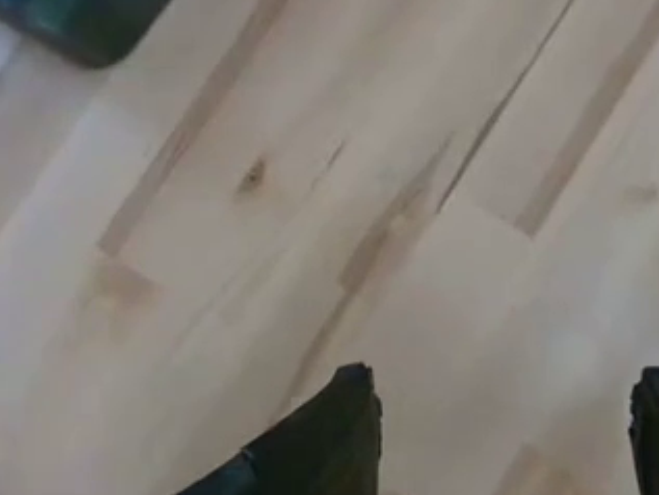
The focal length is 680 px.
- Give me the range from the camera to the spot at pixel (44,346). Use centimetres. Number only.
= 34.0
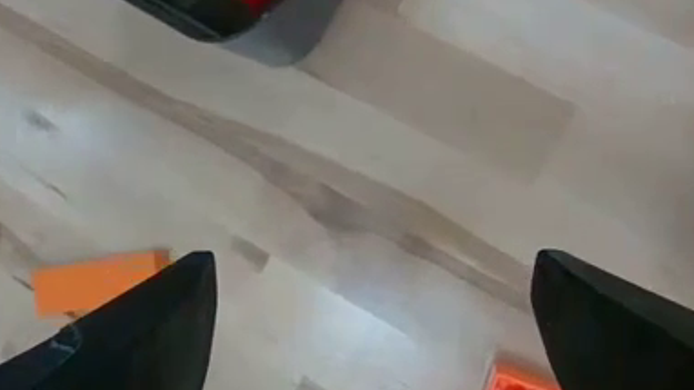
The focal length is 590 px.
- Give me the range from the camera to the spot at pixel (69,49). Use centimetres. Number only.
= 32.3
